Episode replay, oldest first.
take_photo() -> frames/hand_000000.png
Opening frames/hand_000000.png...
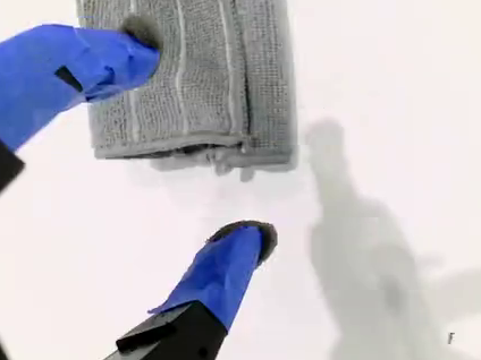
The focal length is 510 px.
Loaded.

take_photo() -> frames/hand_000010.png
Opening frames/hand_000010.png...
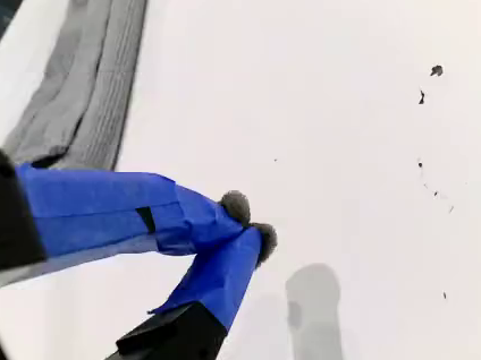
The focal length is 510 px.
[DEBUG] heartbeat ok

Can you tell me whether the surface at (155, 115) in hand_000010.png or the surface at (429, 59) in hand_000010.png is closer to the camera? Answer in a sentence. Of the surface at (155, 115) in hand_000010.png and the surface at (429, 59) in hand_000010.png, nearest the camera position is the surface at (429, 59) in hand_000010.png.
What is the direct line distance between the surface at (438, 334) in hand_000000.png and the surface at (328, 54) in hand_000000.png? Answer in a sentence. From the surface at (438, 334) in hand_000000.png to the surface at (328, 54) in hand_000000.png it is 111 mm.
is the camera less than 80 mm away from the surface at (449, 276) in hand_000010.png No
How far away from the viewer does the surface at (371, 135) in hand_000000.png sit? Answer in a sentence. The surface at (371, 135) in hand_000000.png is at a depth of 181 mm.
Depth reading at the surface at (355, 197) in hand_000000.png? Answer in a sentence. In camera coordinates, the surface at (355, 197) in hand_000000.png has a depth of 189 mm.
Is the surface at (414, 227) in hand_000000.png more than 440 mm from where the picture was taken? No
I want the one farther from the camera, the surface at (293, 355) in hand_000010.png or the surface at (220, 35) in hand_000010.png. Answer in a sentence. Of the surface at (293, 355) in hand_000010.png and the surface at (220, 35) in hand_000010.png, the one with the larger depth is the surface at (220, 35) in hand_000010.png.
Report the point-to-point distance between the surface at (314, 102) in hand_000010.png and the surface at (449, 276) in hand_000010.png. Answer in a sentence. The distance of the surface at (314, 102) in hand_000010.png from the surface at (449, 276) in hand_000010.png is about 84 mm.
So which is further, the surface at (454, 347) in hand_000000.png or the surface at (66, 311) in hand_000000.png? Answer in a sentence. As for the surface at (454, 347) in hand_000000.png and the surface at (66, 311) in hand_000000.png, the farther away is the surface at (66, 311) in hand_000000.png.
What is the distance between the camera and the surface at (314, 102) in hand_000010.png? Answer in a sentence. The range from the camera to the surface at (314, 102) in hand_000010.png is 183 mm.
